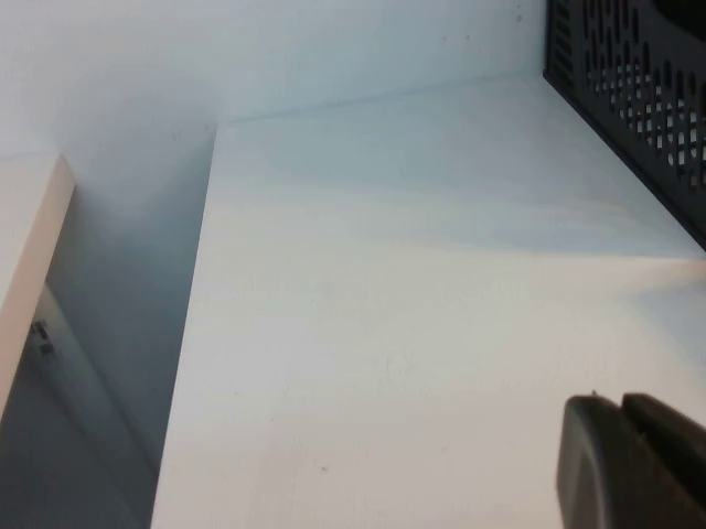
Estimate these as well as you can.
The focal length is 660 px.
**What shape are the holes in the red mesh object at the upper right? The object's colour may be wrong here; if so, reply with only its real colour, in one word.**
Black

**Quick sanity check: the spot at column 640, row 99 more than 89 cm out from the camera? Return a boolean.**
false

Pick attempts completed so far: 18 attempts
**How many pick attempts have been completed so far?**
18 pick attempts have been completed so far.

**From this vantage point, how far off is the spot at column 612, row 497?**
about 8.1 cm

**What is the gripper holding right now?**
The gripper doesn't appear to be holding or touching anything.

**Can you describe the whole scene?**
A mostly empty white table stands against a pale wall, with part of another white surface to the left across a gap. A black object with rows of slotted holes sits at the upper right. Dark gripper fingers reach in from the lower right corner.

